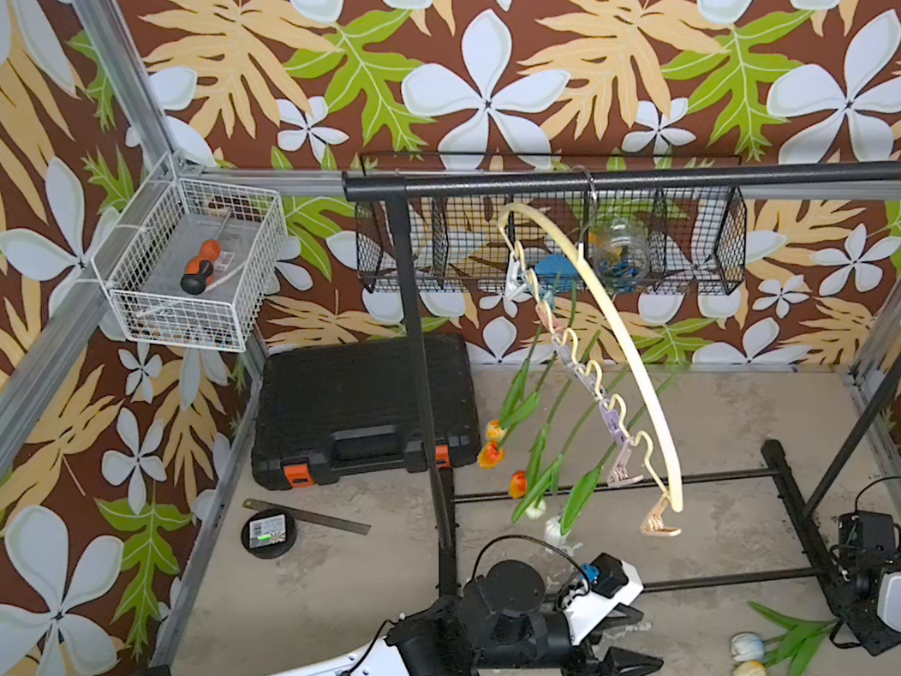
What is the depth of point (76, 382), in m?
0.755
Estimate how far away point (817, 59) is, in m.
0.831
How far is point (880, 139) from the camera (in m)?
0.920
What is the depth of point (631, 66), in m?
0.834
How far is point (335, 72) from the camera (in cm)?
84.1
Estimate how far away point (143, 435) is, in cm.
89.4
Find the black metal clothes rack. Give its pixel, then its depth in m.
(398, 188), 0.502 m
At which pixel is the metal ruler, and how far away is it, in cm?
(321, 520), 101.8 cm
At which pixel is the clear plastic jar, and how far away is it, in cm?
(622, 264), 97.9 cm
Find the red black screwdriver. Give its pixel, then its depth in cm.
(197, 277), 81.0 cm
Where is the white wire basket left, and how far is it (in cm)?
(189, 265), 81.4 cm
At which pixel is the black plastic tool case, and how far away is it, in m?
(335, 417), 1.073 m
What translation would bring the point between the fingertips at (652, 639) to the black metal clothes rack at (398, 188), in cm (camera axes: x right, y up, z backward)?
-23.8, 42.1, 18.2
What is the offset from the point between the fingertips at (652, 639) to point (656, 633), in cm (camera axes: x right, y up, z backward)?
4.8, -6.4, -21.8
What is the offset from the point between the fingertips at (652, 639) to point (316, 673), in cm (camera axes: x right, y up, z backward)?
-30.8, 2.9, 17.1
